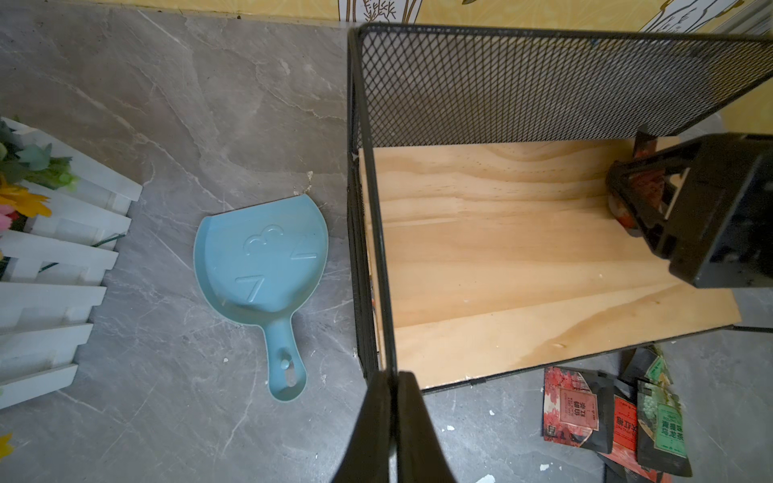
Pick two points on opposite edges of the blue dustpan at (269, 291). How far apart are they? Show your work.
Physical span ≈ 20.6 cm
Endpoints: (250, 207), (295, 397)
Span in the image = √((295 − 250)² + (397 − 207)²) = 195 px
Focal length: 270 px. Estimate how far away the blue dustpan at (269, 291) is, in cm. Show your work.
Distance from the camera = focal length × physical span / span in the image = 270 × 20.6 / 195 = 28.5 cm
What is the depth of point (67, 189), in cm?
24.0
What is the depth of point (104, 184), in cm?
27.1
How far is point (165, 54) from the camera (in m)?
0.348
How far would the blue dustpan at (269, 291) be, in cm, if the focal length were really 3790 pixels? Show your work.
Distance from the camera = focal length × physical span / span in the image = 3790 × 20.6 / 195 = 400.4 cm
